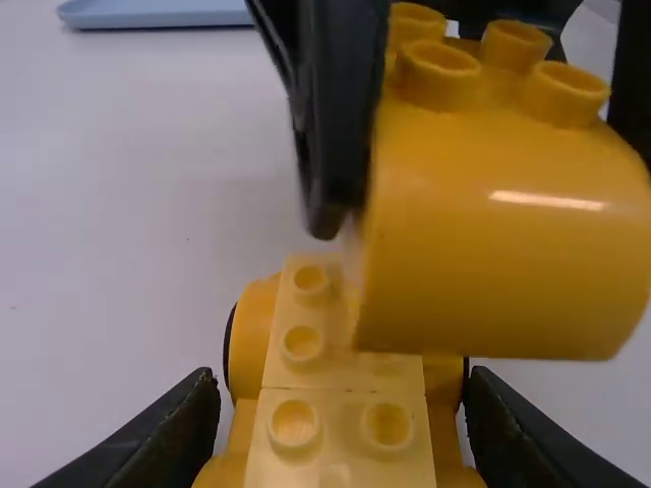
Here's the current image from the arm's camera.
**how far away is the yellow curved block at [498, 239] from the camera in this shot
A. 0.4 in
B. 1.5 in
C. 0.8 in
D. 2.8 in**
B. 1.5 in

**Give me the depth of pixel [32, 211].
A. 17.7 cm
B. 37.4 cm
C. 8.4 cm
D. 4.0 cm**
A. 17.7 cm

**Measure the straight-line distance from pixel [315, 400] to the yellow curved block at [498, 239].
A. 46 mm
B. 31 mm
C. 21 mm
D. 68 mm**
A. 46 mm

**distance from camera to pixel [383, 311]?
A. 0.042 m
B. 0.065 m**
A. 0.042 m

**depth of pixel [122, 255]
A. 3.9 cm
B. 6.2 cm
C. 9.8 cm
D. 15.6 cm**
D. 15.6 cm

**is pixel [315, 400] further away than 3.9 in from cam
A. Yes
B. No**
B. No

